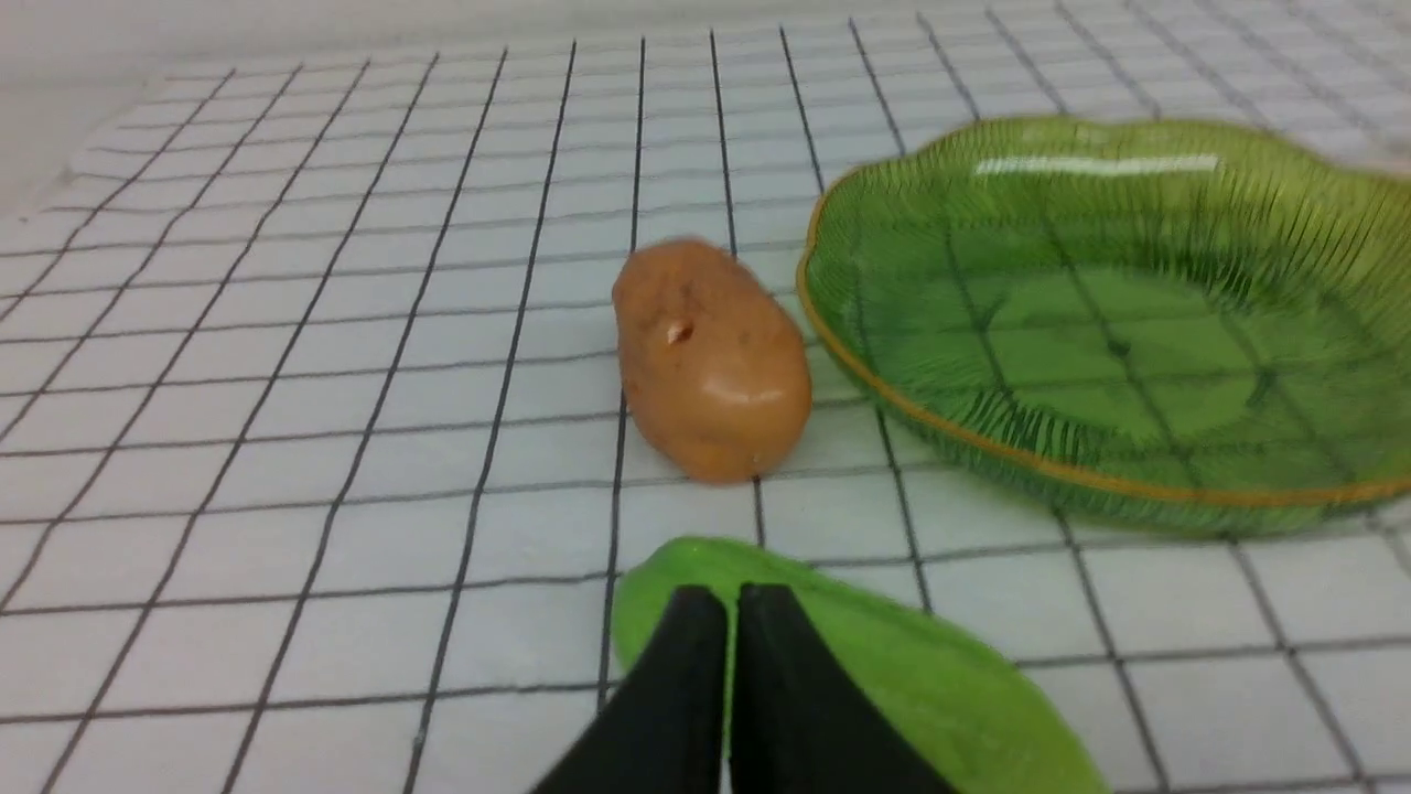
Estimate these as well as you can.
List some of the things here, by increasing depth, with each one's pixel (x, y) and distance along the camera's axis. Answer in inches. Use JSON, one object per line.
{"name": "brown potato", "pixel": [715, 375], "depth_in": 12.0}
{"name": "green plastic bowl", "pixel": [1193, 328], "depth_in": 15.7}

